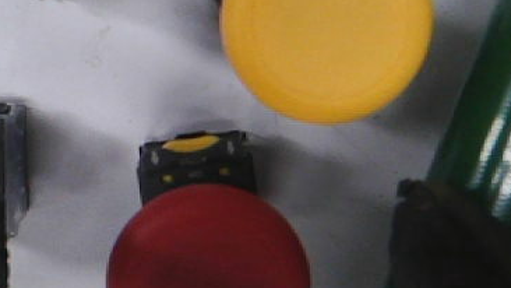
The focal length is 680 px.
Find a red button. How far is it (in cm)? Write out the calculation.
Location: (207, 274)
Edge pixels: (108, 285), (309, 285)
Size in pixels = 309 - 108 = 201 px
True size ≈ 3.8 cm
Distance = focal length × true size / size in pixels = 680 × 3.8 / 201 = 12.9 cm
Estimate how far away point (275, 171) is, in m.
0.20
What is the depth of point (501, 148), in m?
0.13
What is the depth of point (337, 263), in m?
0.20
